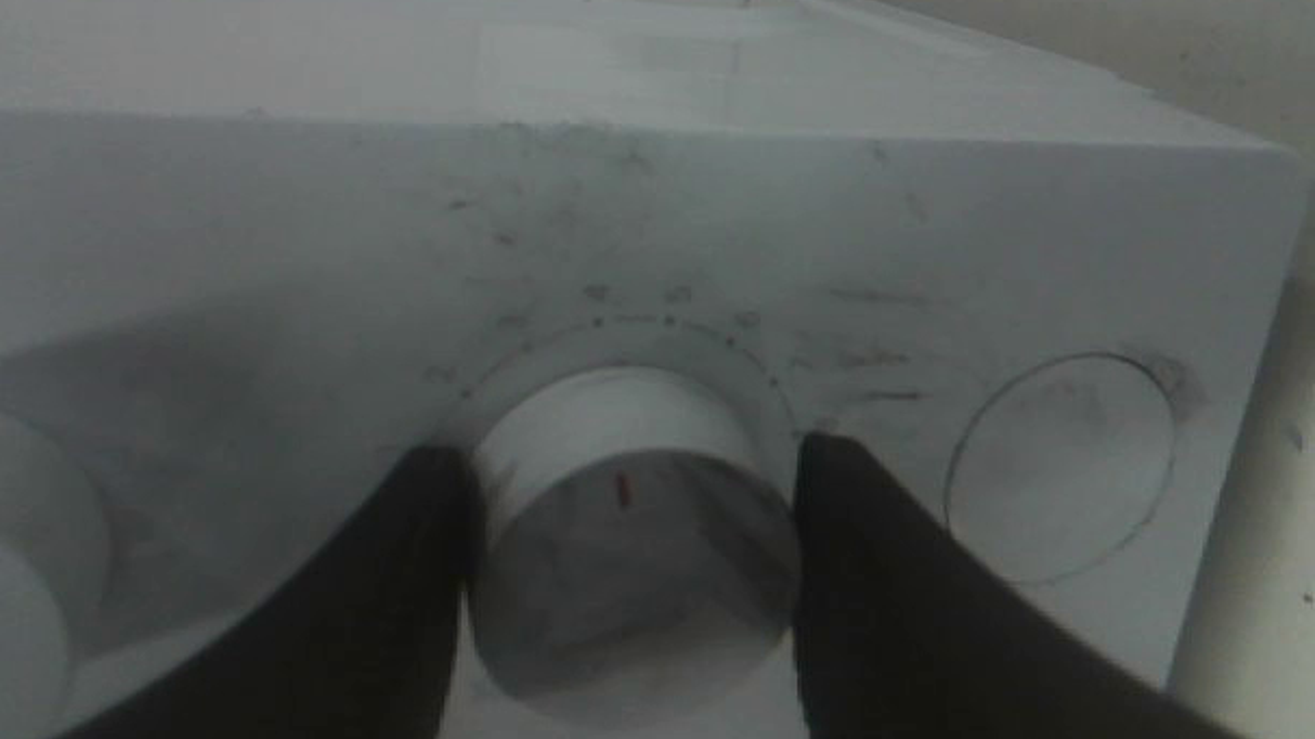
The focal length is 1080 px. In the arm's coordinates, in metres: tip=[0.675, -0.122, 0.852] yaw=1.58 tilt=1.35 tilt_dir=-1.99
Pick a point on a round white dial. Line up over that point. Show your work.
Round white dial: pixel (631, 549)
Spot straight below the gripper: (622, 518)
Offset right in the picture ≈ 0.008 m
Offset up in the picture ≈ -0.001 m
Picture right, in the arm's axes = (cos(yaw), sin(yaw)) = (cos(1.58), sin(1.58)) = (-0.009, 1.000)
Picture up, in the arm's axes = (-sin(yaw), cos(yaw)) = (-1.000, -0.009)
Move = offset right · picture right + offset up · picture up = 0.008 · (-0.009, 1.000) + (-0.001) · (-1.000, -0.009) = (0.001, 0.008) m
Goal = tip + move = (0.675, -0.122) + (0.001, 0.008) = (0.676, -0.114) m
Distance to move = √(0.001² + 0.008²) = 0.008 m
Lined up before moving (within 0.02 m)? 0.008 < 0.02, so yes
